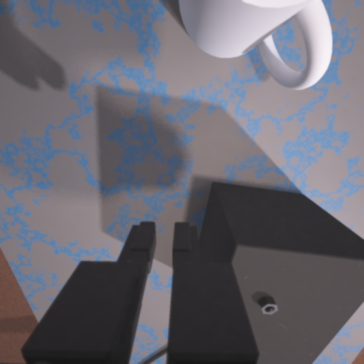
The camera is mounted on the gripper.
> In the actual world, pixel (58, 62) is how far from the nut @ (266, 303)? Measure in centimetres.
23.4cm.
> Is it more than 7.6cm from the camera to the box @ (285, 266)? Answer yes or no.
Yes.
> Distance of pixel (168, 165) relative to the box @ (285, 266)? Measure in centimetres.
12.4cm.
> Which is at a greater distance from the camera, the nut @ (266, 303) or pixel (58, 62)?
Pixel (58, 62).
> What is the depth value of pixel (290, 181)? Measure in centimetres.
18.6cm.
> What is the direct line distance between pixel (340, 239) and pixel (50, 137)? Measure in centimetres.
24.9cm.
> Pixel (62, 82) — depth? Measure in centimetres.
15.2cm.
